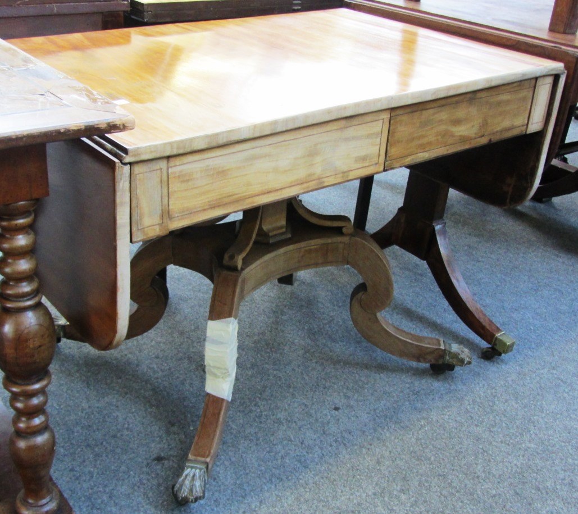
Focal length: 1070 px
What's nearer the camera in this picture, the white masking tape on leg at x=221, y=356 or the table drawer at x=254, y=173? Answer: the table drawer
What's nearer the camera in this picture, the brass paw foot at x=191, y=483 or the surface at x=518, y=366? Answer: the brass paw foot at x=191, y=483
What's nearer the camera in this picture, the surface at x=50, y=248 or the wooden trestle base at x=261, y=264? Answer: the surface at x=50, y=248
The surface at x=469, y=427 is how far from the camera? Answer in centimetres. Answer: roughly 230.8 centimetres
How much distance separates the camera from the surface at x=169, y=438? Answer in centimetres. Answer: roughly 221.4 centimetres
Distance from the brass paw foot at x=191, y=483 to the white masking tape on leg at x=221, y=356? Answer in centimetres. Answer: roughly 25.1 centimetres
